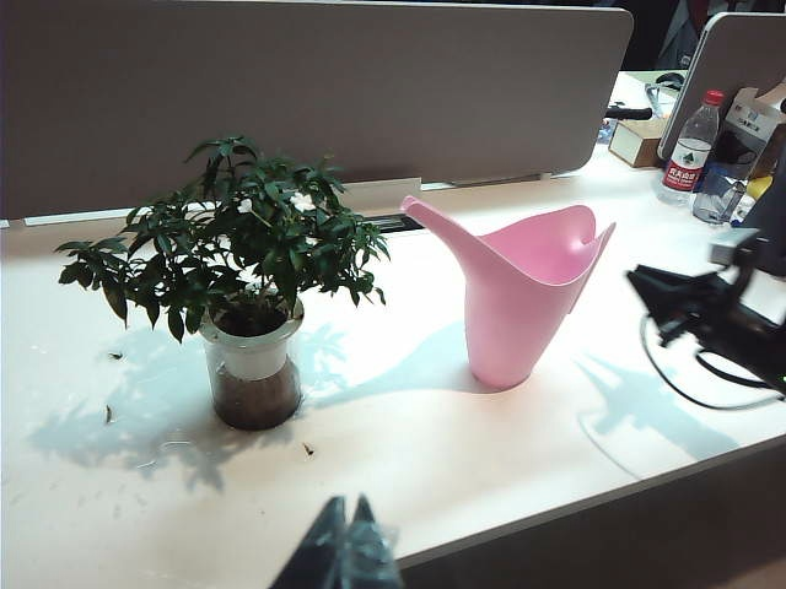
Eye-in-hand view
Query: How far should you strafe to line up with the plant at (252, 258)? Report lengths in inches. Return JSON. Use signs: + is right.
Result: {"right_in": -4.9}
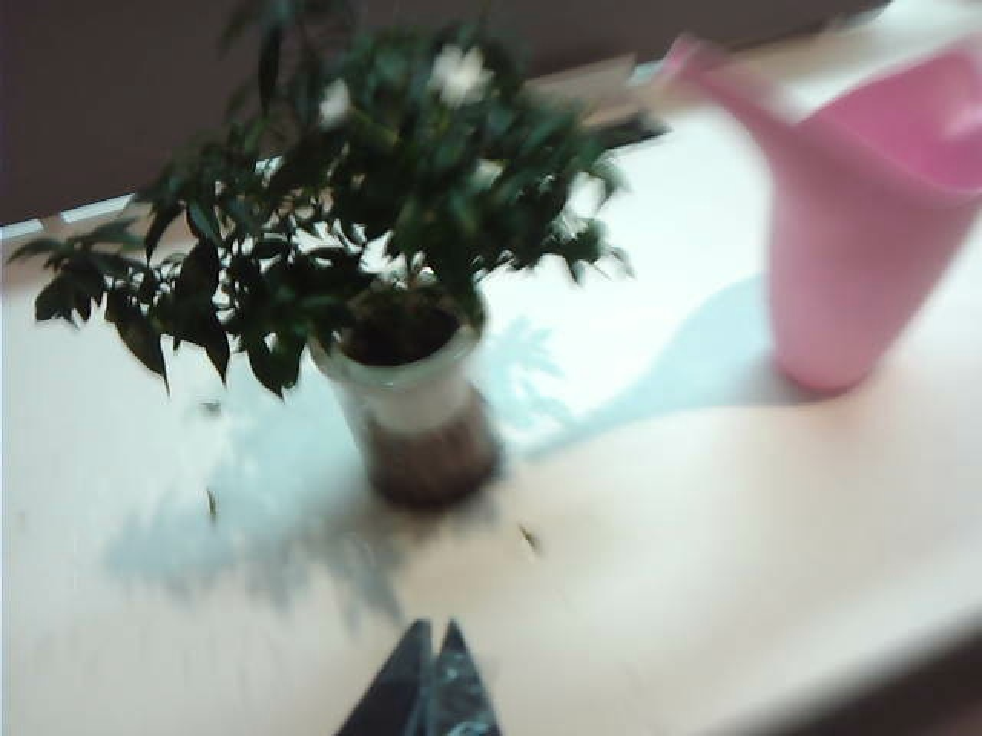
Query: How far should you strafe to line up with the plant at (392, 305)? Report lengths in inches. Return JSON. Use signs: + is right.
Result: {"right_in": -2.5}
